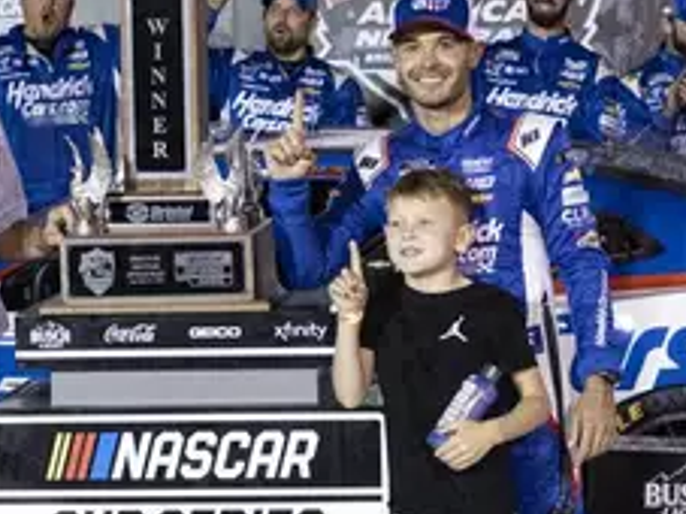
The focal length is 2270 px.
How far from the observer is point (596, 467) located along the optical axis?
5653 millimetres

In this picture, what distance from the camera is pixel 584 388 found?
4610 mm

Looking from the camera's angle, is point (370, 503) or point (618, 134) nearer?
point (370, 503)

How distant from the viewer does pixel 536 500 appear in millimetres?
4673

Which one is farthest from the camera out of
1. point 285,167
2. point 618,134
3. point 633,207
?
point 618,134

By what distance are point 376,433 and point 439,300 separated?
33 centimetres

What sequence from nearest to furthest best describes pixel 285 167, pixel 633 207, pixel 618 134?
pixel 285 167 < pixel 633 207 < pixel 618 134

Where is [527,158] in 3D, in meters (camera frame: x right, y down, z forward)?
(0.38, -0.20, 4.74)

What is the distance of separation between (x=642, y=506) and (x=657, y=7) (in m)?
4.72

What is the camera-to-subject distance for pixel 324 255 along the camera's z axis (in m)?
4.97

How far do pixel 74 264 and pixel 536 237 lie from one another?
1009 mm

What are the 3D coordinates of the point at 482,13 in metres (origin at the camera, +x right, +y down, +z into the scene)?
(0.61, -1.08, 10.08)

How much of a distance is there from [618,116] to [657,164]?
265 cm

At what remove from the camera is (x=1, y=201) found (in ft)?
16.8

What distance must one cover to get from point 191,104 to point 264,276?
54 cm

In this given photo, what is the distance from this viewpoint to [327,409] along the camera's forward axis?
474cm

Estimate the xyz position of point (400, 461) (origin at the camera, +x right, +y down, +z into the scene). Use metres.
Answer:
(0.12, 0.41, 4.61)

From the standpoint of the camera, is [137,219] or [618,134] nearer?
[137,219]

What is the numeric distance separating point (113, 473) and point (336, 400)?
498 millimetres

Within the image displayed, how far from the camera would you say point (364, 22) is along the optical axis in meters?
10.2

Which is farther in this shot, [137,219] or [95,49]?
[95,49]

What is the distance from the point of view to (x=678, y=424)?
6643mm

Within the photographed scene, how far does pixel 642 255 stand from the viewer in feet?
21.6
